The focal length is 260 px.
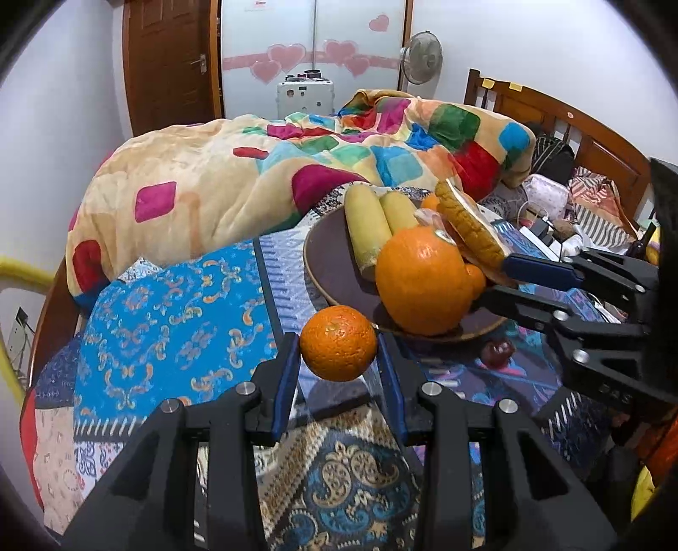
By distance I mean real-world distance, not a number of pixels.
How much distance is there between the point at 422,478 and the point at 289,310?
151 mm

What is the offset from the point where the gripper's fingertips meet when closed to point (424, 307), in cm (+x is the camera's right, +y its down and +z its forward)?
(4.5, -1.7, 0.0)

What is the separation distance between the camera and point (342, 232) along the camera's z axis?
25.3 cm

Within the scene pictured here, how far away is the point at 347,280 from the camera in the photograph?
0.207 metres

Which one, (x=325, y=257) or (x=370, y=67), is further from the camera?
(x=370, y=67)

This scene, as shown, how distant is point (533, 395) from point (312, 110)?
173.8cm

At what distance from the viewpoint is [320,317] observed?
119 millimetres

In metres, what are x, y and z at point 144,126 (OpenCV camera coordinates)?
(-1.831, -1.379, 1.628)

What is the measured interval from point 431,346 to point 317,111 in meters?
1.675

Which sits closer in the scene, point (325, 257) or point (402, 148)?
point (325, 257)

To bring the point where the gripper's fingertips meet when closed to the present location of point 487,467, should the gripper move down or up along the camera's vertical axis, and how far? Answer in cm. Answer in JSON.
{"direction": "down", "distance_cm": 2.4}

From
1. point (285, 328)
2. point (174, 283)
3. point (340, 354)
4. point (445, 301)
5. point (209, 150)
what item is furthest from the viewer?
point (209, 150)

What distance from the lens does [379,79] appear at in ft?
5.554

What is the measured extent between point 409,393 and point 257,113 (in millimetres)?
2064

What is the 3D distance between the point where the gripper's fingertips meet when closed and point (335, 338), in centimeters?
2.2

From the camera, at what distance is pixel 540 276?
13.5 centimetres

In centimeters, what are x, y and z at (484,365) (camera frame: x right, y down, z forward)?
(10.3, 6.6, 15.8)

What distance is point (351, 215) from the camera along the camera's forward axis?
233 millimetres

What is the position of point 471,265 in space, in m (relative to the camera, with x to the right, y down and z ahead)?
(0.099, -0.006, 0.179)

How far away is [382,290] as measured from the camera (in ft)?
0.478

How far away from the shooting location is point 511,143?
0.495 metres

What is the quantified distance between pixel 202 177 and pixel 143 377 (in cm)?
39.2

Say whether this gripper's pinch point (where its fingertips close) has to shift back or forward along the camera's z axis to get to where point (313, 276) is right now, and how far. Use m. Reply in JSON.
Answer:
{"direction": "forward", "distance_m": 0.062}

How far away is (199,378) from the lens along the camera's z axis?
0.149 metres

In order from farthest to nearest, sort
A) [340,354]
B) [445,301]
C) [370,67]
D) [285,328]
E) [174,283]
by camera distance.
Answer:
[370,67]
[174,283]
[285,328]
[445,301]
[340,354]

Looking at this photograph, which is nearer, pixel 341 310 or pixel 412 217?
pixel 341 310

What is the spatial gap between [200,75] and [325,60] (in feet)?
3.729
